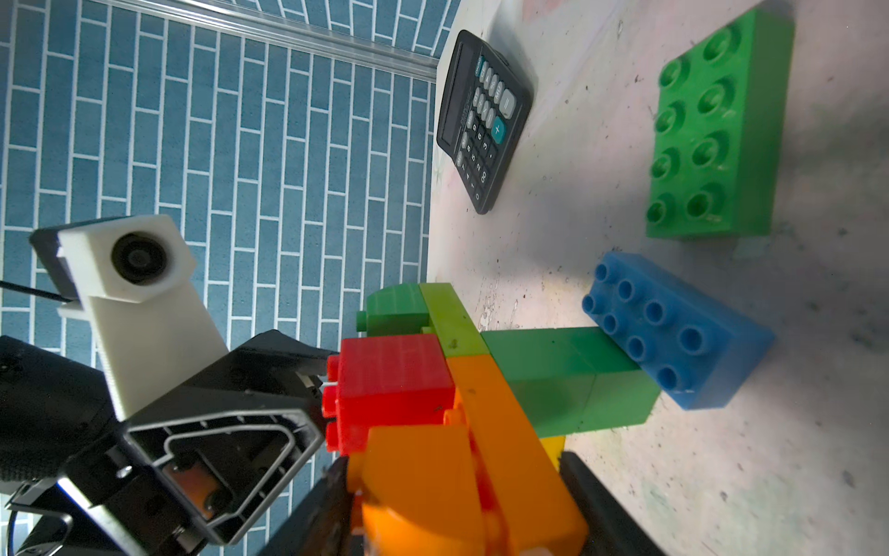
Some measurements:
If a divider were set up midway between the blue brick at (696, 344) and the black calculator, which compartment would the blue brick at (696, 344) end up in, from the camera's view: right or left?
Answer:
right
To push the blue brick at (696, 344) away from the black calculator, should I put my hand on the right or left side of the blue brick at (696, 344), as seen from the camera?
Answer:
left
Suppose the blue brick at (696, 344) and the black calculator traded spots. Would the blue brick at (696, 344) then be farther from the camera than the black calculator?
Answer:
yes
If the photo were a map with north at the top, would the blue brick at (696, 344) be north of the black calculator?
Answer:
no
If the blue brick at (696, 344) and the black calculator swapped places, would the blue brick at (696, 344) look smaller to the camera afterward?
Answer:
yes
